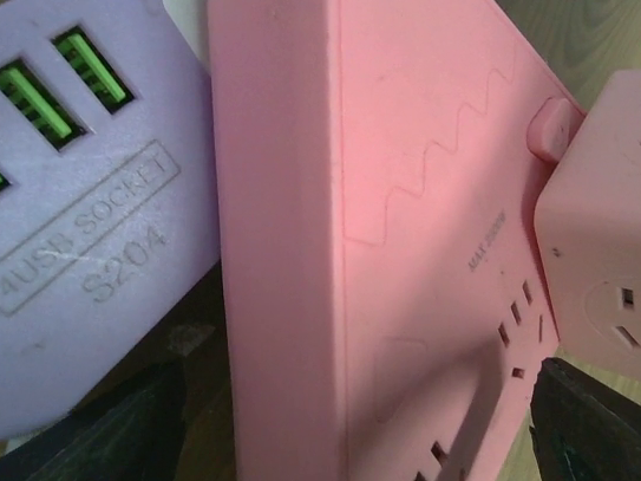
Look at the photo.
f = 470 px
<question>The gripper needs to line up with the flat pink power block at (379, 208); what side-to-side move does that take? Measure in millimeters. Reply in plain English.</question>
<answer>3 mm to the right, roughly.</answer>
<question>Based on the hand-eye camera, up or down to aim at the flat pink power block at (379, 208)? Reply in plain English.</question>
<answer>That's a move up.</answer>
